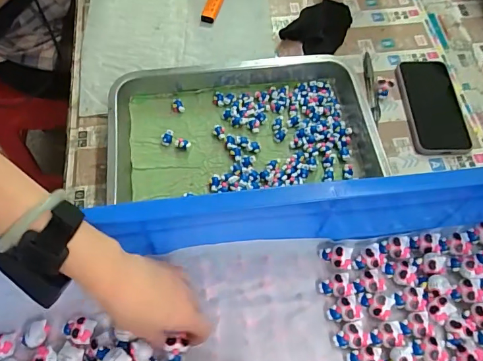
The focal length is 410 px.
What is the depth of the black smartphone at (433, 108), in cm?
60.3
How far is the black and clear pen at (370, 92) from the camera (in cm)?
61.3
